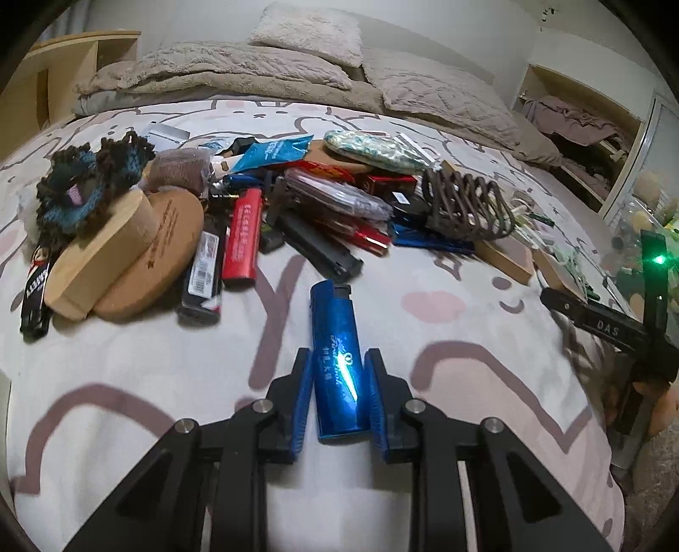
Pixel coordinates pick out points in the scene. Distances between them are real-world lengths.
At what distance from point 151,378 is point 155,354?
0.013 meters

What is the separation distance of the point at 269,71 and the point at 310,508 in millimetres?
794

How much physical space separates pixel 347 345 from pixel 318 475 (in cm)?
5.8

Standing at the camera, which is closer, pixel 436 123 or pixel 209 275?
pixel 209 275

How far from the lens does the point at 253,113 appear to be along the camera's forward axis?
401 millimetres

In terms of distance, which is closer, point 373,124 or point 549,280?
point 549,280

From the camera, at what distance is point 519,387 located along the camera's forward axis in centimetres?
12.5

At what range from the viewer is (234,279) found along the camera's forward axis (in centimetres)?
13.7

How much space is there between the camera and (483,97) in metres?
0.695

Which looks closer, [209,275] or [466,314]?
[209,275]

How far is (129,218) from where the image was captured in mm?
98

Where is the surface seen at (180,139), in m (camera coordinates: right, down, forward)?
(-0.145, -0.142, 0.180)

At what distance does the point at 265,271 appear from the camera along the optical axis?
151 millimetres

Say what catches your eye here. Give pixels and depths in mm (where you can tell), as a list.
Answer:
- blue lighter [335,339]: 115 mm
- patterned bedsheet [127,382]: 85 mm
- black lighter [203,271]: 128 mm
- red lighter [242,237]: 150 mm
- brown wire basket [464,204]

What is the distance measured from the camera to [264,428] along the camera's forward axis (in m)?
0.070

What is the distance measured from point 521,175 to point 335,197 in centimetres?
75.4

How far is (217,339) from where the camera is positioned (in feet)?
0.375

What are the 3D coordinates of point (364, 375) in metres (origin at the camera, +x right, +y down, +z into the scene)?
(0.012, 0.036, 0.107)
